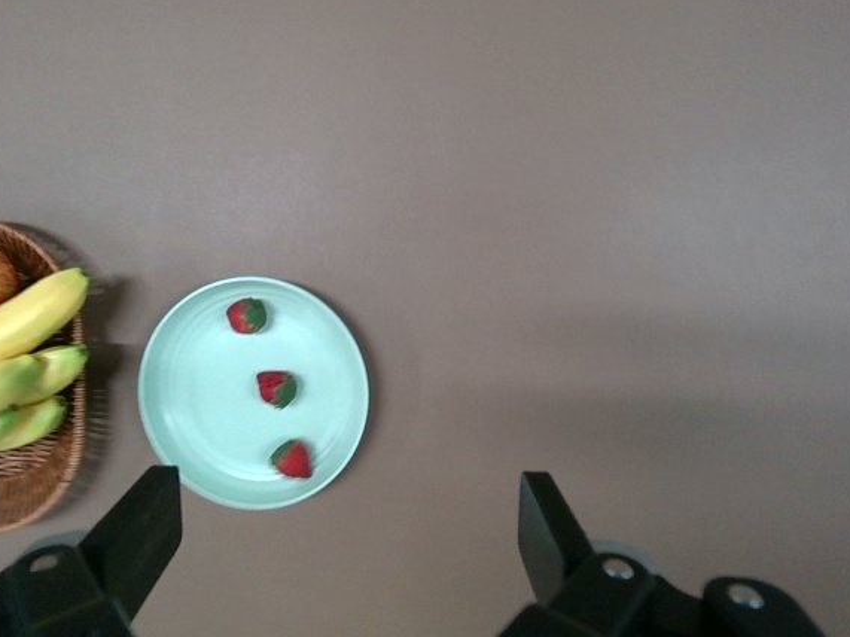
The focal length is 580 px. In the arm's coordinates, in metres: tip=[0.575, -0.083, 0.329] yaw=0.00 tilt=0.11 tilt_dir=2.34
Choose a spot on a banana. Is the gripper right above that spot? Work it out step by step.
Banana: at (14, 328)
Spot straight below the gripper: (406, 354)
Error right in the picture ≈ -0.300 m
Error up in the picture ≈ 0.033 m
Picture right, in the arm's axes = (cos(yaw), sin(yaw)) = (cos(0.00), sin(0.00)) = (1.000, 0.000)
Picture up, in the arm's axes = (-sin(yaw), cos(yaw)) = (0.000, 1.000)
Move = error right · picture right + error up · picture up = -0.300 · (1.000, 0.000) + 0.033 · (0.000, 1.000) = (-0.300, 0.033) m
Goal = tip + move = (0.575, -0.083) + (-0.300, 0.033) = (0.275, -0.050) m
Length of the move = √((-0.300)² + 0.033²) = 0.302 m
Lined up (within 0.02 m)? 0.302 ≥ 0.02, so no
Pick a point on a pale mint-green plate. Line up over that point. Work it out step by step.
Pale mint-green plate: at (212, 427)
Spot straight below the gripper: (406, 354)
Error right in the picture ≈ -0.175 m
Error up in the picture ≈ -0.064 m
Picture right, in the arm's axes = (cos(yaw), sin(yaw)) = (cos(0.00), sin(0.00)) = (1.000, 0.000)
Picture up, in the arm's axes = (-sin(yaw), cos(yaw)) = (0.000, 1.000)
Move = error right · picture right + error up · picture up = -0.175 · (1.000, 0.000) + (-0.064) · (0.000, 1.000) = (-0.175, -0.064) m
Goal = tip + move = (0.575, -0.083) + (-0.175, -0.064) = (0.400, -0.147) m
Length of the move = √((-0.175)² + (-0.064)²) = 0.186 m
Already lined up (within 0.02 m)? 0.186 ≥ 0.02, so no
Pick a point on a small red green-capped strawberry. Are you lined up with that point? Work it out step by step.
Small red green-capped strawberry: at (291, 459)
Spot straight below the gripper: (406, 354)
Error right in the picture ≈ -0.099 m
Error up in the picture ≈ -0.086 m
Picture right, in the arm's axes = (cos(yaw), sin(yaw)) = (cos(0.00), sin(0.00)) = (1.000, 0.000)
Picture up, in the arm's axes = (-sin(yaw), cos(yaw)) = (0.000, 1.000)
Move = error right · picture right + error up · picture up = -0.099 · (1.000, 0.000) + (-0.086) · (0.000, 1.000) = (-0.099, -0.086) m
Goal = tip + move = (0.575, -0.083) + (-0.099, -0.086) = (0.476, -0.169) m
Length of the move = √((-0.099)² + (-0.086)²) = 0.131 m
Lined up (within 0.02 m)? 0.131 ≥ 0.02, so no
